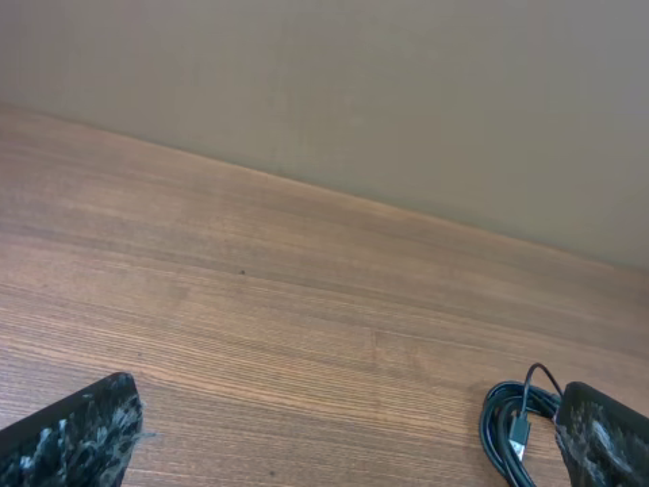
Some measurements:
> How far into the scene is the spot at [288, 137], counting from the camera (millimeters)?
Roughly 604 mm
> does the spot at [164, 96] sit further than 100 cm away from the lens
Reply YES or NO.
NO
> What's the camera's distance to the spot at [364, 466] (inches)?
Roughly 10.8 in
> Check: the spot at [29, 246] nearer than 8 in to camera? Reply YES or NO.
NO
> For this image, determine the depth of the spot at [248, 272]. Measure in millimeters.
Roughly 415 mm
